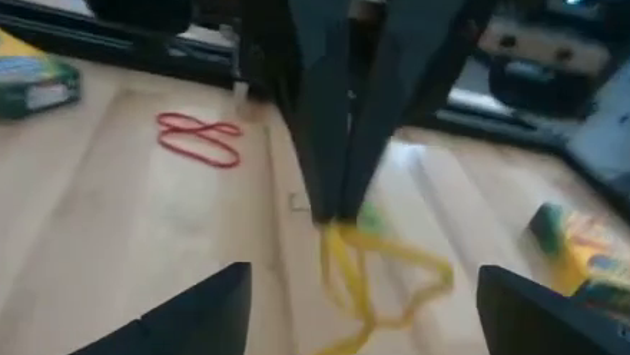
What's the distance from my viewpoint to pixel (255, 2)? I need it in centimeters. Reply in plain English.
From the viewpoint of this photo, pixel (255, 2) is 13.8 cm away.
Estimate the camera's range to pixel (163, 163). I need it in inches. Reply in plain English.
Seen from the camera, pixel (163, 163) lies at a depth of 13.6 in.
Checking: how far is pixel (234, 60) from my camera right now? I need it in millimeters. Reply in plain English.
From the viewpoint of this photo, pixel (234, 60) is 497 mm away.
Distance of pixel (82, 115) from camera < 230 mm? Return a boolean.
False
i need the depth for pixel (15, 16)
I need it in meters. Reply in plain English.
Measured from the camera, pixel (15, 16) is 0.460 m away.
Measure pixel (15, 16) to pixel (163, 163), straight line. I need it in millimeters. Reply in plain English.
The distance from pixel (15, 16) to pixel (163, 163) is 256 mm.
